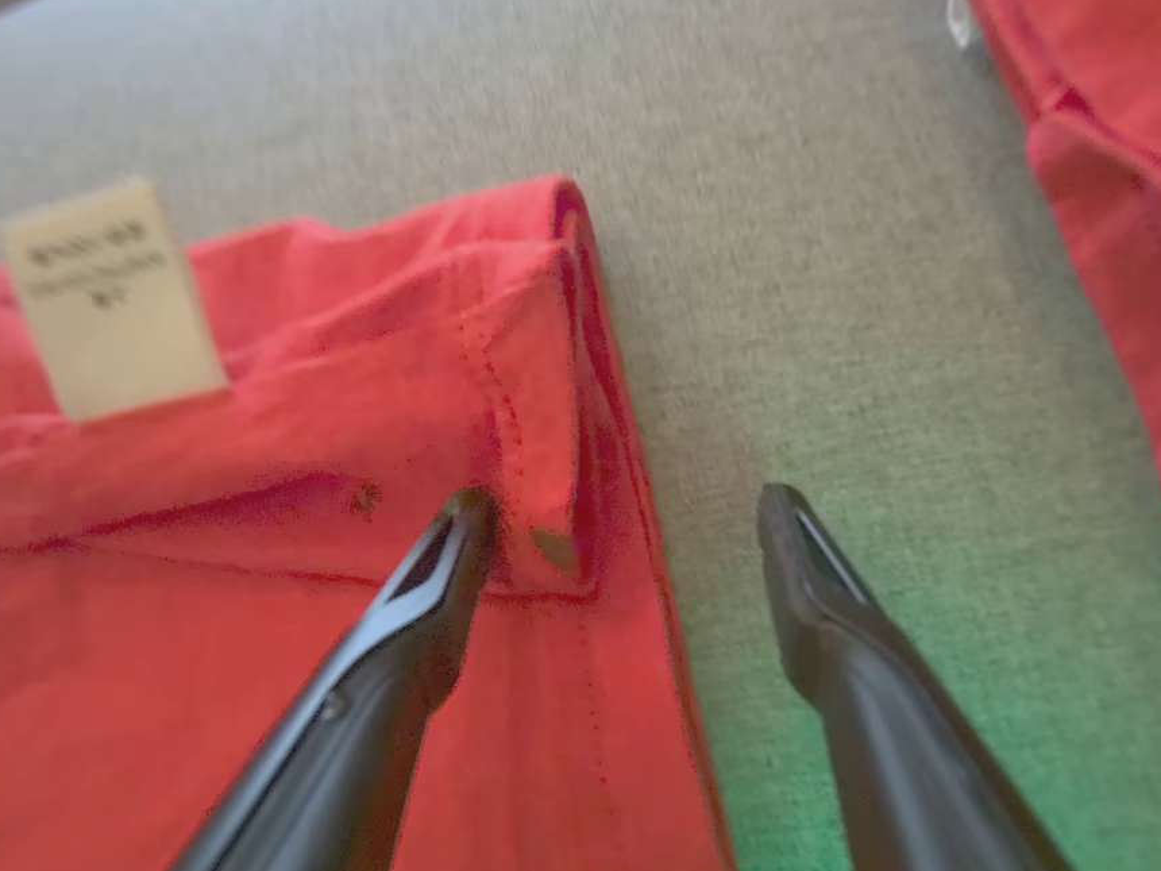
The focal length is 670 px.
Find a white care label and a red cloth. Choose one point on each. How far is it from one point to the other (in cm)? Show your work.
White care label: at (103, 277), depth ≈ 10.0 cm
Red cloth: at (12, 709), depth ≈ 11.8 cm
Difference in the image plane ≈ 8.1 cm
Depth difference = 11.8 - 10.0 = 1.8 cm
Straight-line distance = sqrt(difference in the image plane^2 + depth difference^2) = sqrt(8.1^2 + 1.8^2) = 8.3 cm
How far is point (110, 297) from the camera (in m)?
0.10
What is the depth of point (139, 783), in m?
0.11
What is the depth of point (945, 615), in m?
0.10
